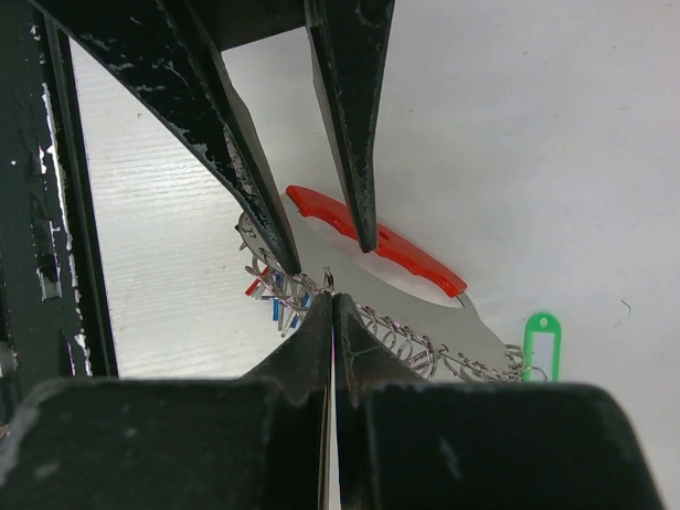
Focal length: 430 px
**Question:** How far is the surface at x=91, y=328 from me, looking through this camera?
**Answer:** Roughly 0.241 m

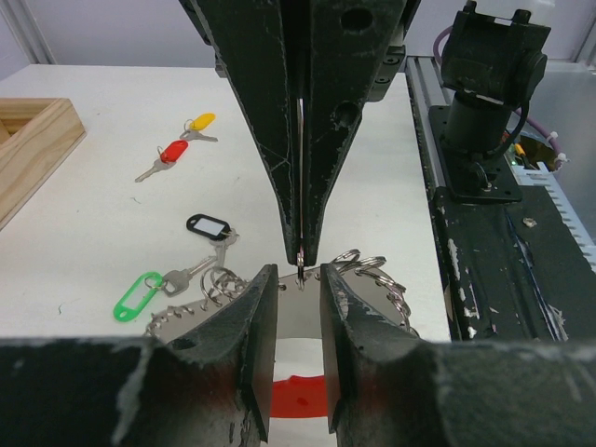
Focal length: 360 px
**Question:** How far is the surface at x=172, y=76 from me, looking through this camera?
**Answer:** Roughly 0.624 m

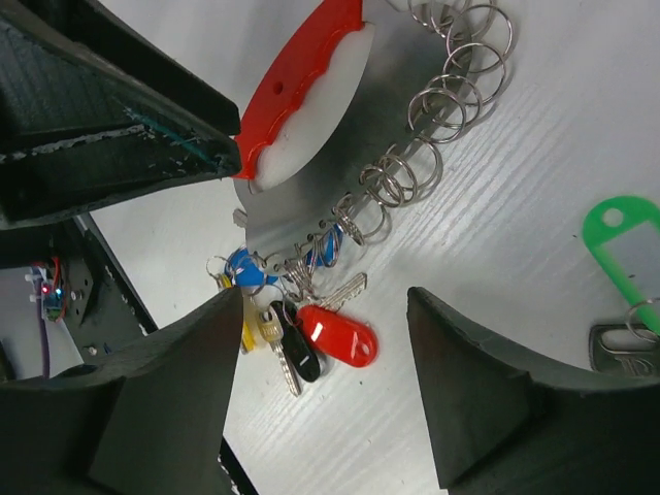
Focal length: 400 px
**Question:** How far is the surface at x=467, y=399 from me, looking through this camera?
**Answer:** Roughly 0.086 m

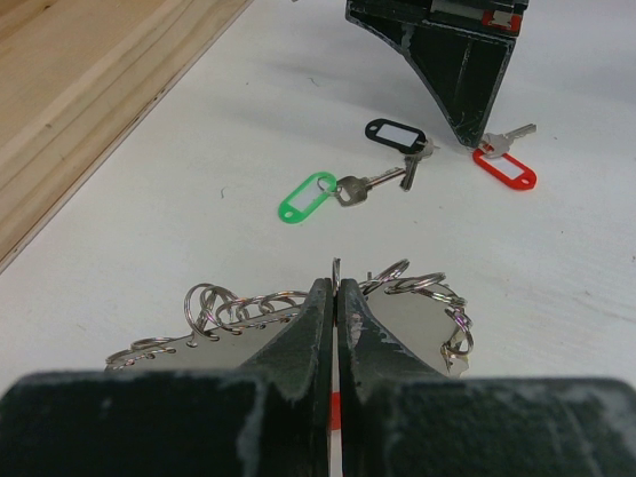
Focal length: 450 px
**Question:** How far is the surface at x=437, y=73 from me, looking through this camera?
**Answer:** Roughly 0.268 m

